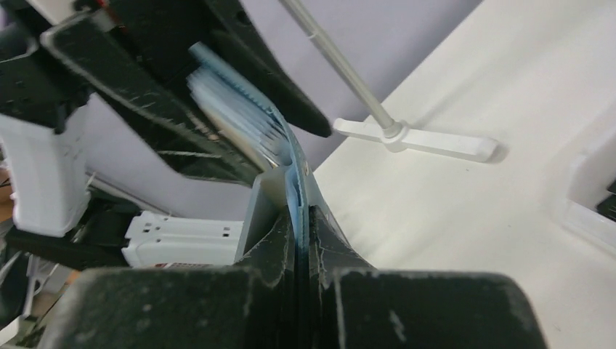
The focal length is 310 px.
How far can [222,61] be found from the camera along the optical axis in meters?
0.178

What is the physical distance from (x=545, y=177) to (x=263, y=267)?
42.8 centimetres

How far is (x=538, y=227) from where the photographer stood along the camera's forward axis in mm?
357

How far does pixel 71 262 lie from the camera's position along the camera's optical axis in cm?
38.4

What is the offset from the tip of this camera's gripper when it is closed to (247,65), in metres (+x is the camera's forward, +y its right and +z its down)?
(0.027, -0.032, -0.078)

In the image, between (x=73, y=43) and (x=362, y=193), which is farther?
(x=362, y=193)

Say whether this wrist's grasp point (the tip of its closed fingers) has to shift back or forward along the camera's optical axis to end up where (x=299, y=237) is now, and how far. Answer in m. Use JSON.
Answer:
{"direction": "back", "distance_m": 0.047}

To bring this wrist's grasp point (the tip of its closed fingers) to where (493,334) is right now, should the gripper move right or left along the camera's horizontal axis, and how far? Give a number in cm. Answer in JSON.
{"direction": "right", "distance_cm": 2.0}

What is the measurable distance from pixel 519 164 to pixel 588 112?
0.318ft

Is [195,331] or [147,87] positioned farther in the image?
[147,87]

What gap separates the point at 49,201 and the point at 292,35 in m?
0.476

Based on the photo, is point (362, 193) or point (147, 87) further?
point (362, 193)

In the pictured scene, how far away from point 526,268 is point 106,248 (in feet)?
1.618

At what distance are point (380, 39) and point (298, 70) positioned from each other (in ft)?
0.606

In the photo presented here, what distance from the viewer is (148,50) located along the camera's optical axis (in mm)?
163

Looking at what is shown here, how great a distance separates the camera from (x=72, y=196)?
0.349 meters

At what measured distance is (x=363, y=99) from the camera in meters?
0.518

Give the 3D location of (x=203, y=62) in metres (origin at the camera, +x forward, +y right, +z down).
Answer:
(0.180, -0.059, -0.065)

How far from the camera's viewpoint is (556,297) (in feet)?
1.032

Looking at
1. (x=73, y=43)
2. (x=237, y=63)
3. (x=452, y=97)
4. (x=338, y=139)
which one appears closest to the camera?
(x=73, y=43)

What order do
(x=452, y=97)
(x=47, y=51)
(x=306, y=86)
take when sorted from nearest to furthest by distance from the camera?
(x=47, y=51) → (x=452, y=97) → (x=306, y=86)

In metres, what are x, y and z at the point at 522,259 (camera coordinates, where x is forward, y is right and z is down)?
(0.351, 0.244, 0.095)

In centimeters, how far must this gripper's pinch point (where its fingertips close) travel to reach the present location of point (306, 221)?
3.4

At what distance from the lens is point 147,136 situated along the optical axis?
177 millimetres

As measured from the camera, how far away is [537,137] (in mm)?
411

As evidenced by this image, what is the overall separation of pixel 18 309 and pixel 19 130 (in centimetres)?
31.6

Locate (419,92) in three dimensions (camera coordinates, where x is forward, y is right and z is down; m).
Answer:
(0.618, 0.223, -0.164)
